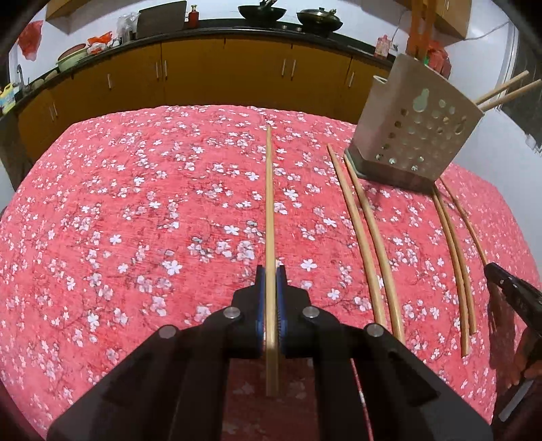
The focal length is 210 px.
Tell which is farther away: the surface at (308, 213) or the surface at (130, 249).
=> surface at (308, 213)
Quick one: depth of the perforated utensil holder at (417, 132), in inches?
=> 6.2
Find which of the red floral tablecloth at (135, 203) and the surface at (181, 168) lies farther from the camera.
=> surface at (181, 168)
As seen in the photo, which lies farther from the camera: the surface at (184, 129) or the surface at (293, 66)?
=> surface at (293, 66)
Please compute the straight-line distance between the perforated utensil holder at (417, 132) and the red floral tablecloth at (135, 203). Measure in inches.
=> 10.8
